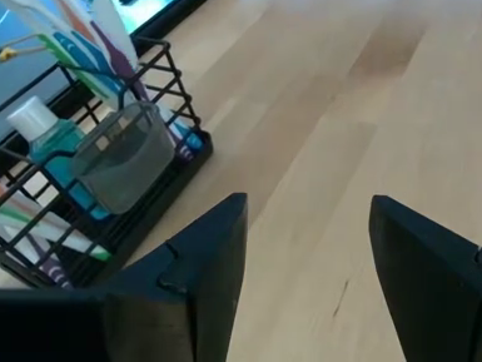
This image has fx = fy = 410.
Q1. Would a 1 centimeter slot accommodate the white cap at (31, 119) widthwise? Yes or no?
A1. No.

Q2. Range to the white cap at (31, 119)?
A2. Its depth is about 251 millimeters.

